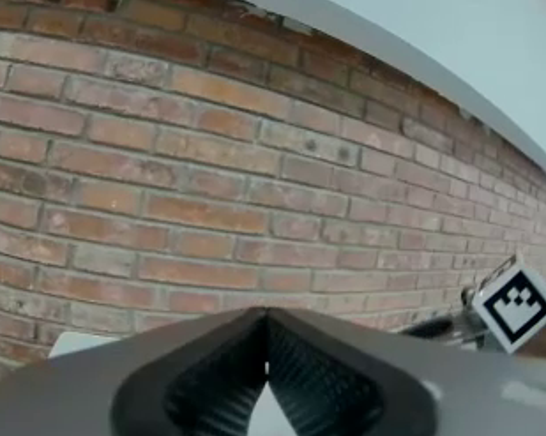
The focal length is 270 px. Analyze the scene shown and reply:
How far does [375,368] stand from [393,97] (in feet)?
2.17

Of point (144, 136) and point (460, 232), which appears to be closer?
point (144, 136)

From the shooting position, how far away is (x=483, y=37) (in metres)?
0.48

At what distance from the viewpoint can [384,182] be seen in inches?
23.92

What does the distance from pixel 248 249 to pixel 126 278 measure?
0.760 ft

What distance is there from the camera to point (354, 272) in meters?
0.62

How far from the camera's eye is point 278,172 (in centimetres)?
50.8

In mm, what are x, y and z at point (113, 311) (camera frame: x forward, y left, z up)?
(449, 293, -181)

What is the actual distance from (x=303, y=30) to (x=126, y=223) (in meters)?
0.51

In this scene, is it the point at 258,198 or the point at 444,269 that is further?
the point at 444,269

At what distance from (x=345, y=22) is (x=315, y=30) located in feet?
0.35

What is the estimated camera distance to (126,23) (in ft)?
1.16

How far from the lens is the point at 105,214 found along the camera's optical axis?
0.42m

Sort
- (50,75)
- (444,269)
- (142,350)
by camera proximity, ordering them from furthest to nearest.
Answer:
(444,269) → (50,75) → (142,350)

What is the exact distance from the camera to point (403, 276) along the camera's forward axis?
0.69 m

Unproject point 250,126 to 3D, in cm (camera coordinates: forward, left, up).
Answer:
(47.1, 4.3, 16.9)

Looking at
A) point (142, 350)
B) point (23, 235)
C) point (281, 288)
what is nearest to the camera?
point (142, 350)

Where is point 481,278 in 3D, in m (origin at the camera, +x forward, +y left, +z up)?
(0.880, -0.796, -0.251)

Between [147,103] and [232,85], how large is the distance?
15.5 cm

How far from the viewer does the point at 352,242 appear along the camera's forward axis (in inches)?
23.81

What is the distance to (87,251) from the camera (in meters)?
0.41

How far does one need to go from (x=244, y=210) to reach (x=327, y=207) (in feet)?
0.59

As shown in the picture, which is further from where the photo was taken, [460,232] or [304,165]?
[460,232]
